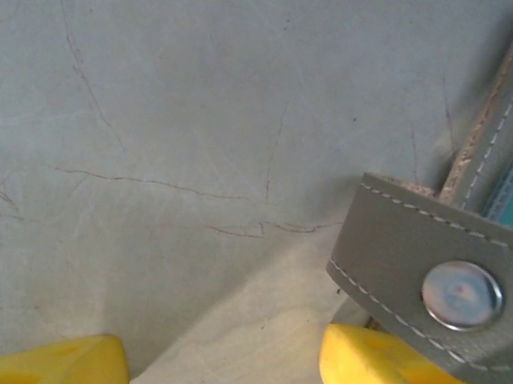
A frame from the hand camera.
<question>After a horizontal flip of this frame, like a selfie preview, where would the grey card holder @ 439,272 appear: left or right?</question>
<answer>Left</answer>
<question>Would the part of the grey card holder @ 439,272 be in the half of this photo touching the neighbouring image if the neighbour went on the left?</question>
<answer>No</answer>
